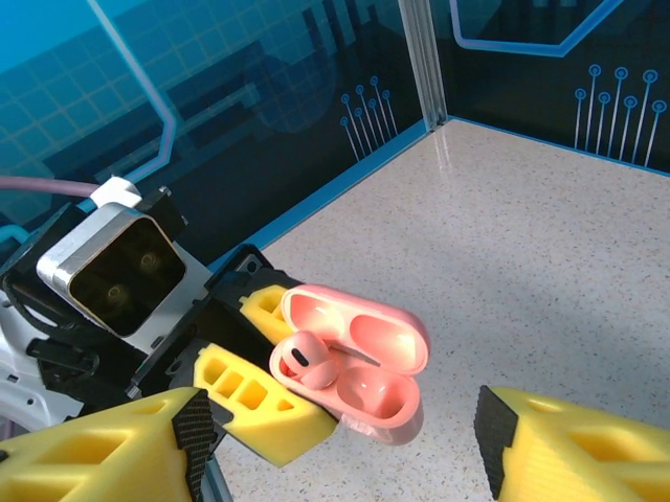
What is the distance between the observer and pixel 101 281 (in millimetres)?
156

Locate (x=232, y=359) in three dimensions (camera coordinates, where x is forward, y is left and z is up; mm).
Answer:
(171, 43, -43)

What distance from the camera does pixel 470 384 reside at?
1.488ft

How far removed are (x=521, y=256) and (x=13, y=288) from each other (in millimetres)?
541

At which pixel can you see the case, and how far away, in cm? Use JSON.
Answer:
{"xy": [377, 397], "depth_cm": 14.3}

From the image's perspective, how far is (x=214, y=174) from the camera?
0.726m

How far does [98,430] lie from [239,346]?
140 millimetres

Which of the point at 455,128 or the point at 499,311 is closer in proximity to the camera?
the point at 499,311

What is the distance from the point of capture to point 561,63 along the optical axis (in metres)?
0.624

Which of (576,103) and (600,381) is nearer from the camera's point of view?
(600,381)

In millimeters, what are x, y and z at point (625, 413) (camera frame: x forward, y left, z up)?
(384, -274, -150)

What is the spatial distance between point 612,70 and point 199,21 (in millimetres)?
603

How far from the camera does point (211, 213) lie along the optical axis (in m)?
0.756

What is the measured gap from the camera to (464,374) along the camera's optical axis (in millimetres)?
463

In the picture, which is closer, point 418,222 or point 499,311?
point 499,311

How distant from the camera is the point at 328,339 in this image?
15.5cm

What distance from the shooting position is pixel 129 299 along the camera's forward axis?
0.170 meters

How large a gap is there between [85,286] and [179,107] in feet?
1.891
